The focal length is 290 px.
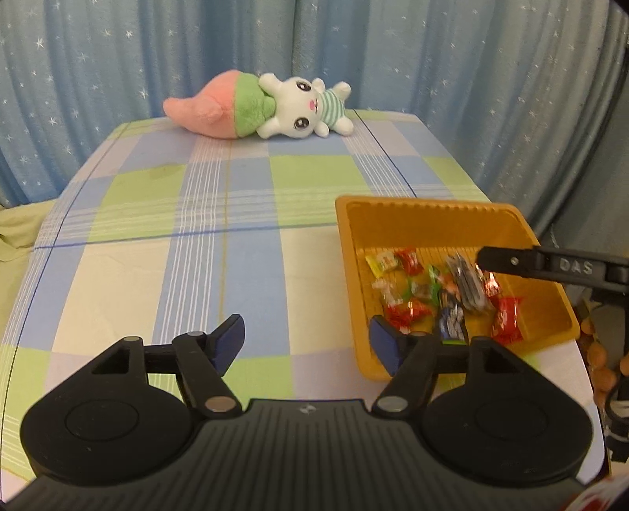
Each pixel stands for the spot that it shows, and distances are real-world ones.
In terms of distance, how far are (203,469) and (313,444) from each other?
0.022m

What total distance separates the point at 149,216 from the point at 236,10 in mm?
591

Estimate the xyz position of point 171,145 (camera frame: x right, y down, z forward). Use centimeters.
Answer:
(-27.9, -21.4, 53.1)

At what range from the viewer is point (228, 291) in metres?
0.320

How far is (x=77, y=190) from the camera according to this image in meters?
0.429

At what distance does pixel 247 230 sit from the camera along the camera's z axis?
1.256 ft

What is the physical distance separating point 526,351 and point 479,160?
0.836 metres

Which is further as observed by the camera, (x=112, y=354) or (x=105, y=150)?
(x=105, y=150)

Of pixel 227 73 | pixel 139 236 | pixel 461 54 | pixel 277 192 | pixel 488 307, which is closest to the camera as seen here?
pixel 488 307

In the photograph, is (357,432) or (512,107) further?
(512,107)

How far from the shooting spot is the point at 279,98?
19.43 inches

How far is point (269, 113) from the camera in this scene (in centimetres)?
50.3

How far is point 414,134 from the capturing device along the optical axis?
0.610 m

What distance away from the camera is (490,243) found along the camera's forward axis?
0.373 meters

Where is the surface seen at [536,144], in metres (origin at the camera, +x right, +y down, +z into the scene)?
(0.942, -0.433, 0.878)

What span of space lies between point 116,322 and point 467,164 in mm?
1063

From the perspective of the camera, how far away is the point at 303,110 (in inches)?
19.77

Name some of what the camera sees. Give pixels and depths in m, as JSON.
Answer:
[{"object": "checked tablecloth", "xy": [197, 244], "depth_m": 0.363}, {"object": "orange plastic tray", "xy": [429, 220], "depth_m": 0.349}]
